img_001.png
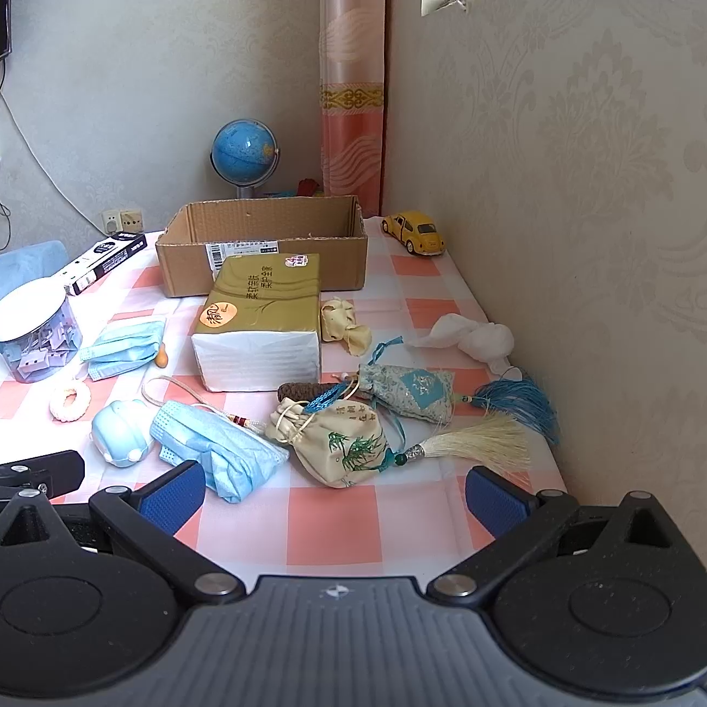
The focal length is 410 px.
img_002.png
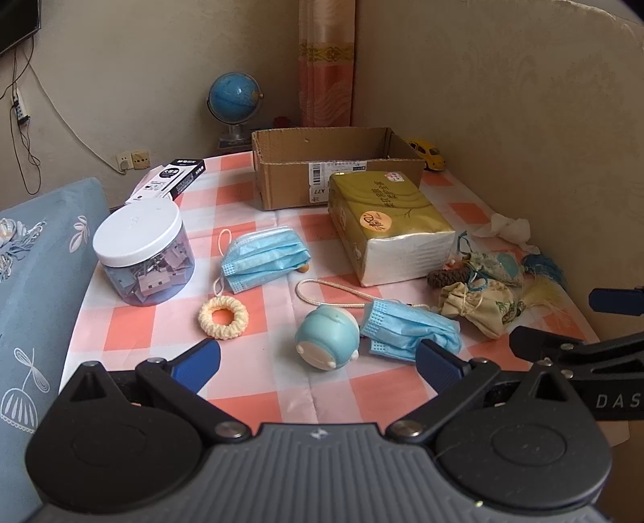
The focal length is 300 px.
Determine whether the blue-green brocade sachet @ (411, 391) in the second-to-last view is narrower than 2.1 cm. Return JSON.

{"value": false}

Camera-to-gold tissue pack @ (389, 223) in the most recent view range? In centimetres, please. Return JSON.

{"value_cm": 26.7}

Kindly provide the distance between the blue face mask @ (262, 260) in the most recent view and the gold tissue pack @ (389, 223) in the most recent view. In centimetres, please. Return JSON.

{"value_cm": 12.1}

